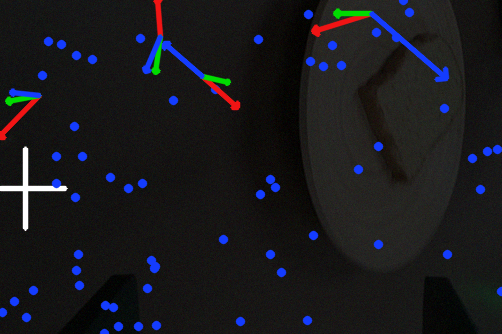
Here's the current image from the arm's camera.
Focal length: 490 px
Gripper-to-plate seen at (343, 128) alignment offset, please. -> 39 mm right and 33 mm up
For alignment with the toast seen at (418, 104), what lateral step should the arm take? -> 120 mm right
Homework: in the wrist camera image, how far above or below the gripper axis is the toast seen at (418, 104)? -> 51 mm up
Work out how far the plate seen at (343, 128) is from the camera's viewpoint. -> 433 mm
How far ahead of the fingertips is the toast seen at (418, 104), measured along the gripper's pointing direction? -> 339 mm
